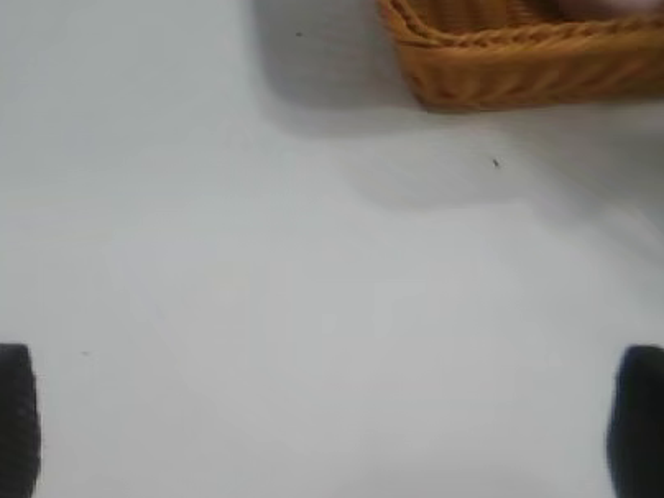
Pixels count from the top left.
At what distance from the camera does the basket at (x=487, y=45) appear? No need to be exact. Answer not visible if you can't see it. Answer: about 37 cm
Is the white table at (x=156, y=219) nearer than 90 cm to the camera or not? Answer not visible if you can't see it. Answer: yes
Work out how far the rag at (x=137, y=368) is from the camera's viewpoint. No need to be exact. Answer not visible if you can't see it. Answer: not visible
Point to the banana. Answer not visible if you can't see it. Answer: not visible
